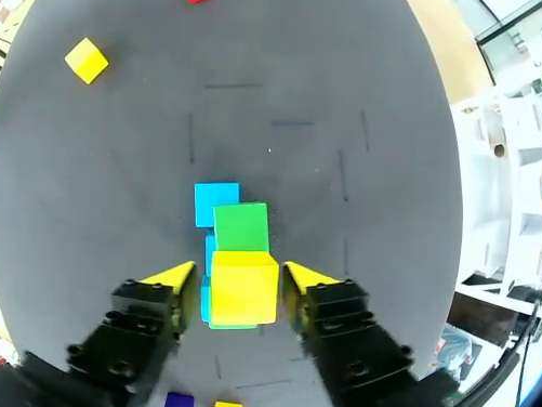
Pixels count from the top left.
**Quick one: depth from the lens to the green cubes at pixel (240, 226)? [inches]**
4.8 in

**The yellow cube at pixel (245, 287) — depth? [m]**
0.095 m

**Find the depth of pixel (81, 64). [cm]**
12.2 cm

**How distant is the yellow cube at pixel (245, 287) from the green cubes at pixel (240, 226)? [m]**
0.037 m

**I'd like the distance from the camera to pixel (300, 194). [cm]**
18.9 cm

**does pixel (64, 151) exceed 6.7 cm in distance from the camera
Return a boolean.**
True

